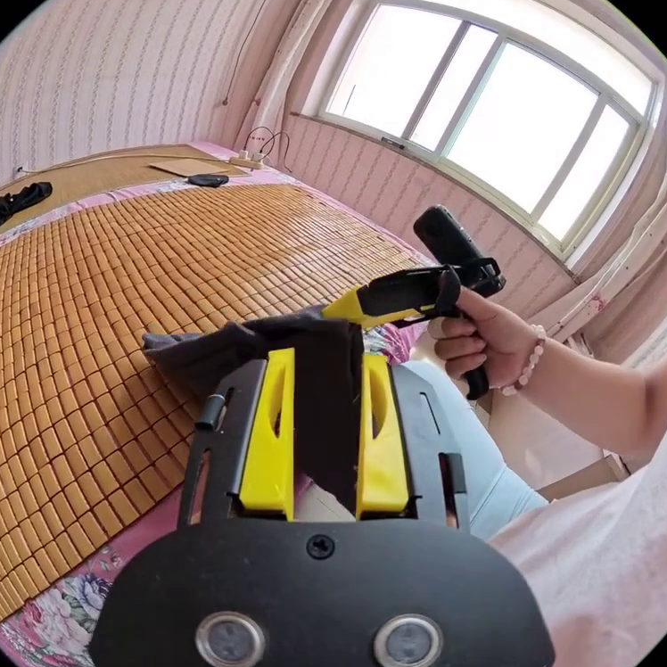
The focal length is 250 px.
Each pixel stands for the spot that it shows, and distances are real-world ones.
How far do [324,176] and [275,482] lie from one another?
2350mm

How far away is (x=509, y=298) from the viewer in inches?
62.82

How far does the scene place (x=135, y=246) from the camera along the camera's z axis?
0.511 metres

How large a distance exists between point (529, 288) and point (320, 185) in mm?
1862

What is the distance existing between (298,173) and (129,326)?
2.224 m

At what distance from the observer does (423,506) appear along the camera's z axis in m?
0.056

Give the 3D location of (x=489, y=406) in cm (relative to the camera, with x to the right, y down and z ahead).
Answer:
(120.3, 54.0, 167.0)

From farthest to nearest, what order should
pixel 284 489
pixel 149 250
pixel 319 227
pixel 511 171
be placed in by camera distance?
pixel 511 171 → pixel 319 227 → pixel 149 250 → pixel 284 489

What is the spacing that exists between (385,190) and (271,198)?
1.104 m

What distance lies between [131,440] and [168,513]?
11.0 cm

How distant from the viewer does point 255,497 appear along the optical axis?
2.26 inches

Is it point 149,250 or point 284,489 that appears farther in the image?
point 149,250

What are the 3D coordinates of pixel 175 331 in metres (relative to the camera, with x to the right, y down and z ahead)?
(-0.279, -0.008, 0.393)

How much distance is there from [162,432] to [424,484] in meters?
0.346

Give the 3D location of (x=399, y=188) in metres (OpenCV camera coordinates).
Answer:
(0.494, -1.099, 1.701)

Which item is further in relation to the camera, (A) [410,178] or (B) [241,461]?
(A) [410,178]

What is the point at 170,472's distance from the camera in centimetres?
24.6

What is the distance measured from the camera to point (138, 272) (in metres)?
0.459

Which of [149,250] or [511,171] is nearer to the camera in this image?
[149,250]

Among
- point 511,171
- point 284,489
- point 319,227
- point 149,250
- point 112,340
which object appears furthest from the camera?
point 511,171

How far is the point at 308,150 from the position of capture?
1.901 m

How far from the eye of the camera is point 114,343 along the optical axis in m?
0.327

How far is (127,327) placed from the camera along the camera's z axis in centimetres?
35.7
